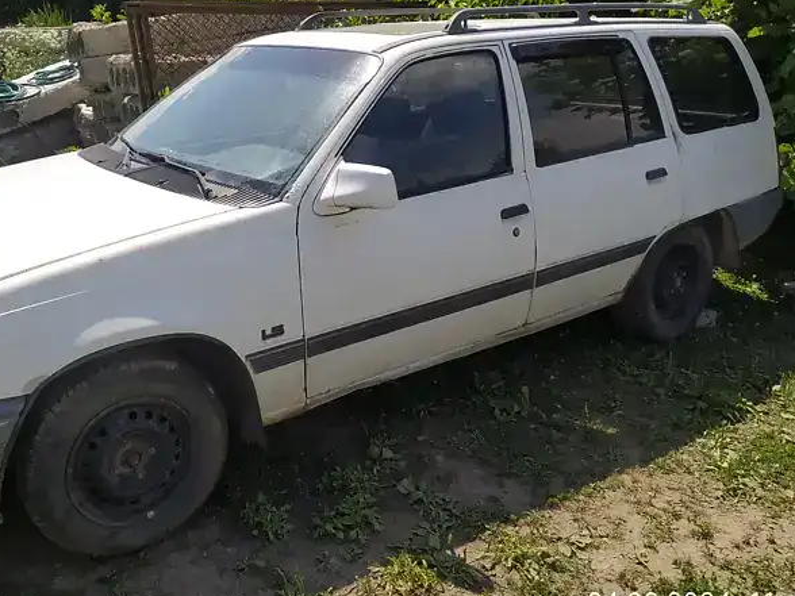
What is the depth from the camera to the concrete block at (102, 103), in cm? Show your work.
Opposite edges: (86, 101), (122, 101)
Physical size parallel to the image plane ≈ 36.3 cm
Size in pixels = 122 − 86 = 36 px
Focal length ≈ 810 px
Depth = focal length × physical size ÷ size in pixels = 810 × 36.3 ÷ 36 = 816.7 cm
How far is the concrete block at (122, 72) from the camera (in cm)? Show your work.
Opposite edges: (122, 54), (122, 95)
Physical size parallel to the image plane ≈ 39.1 cm
Size in pixels = 95 − 54 = 41 px
Depth = focal length × physical size ÷ size in pixels = 810 × 39.1 ÷ 41 = 772.5 cm
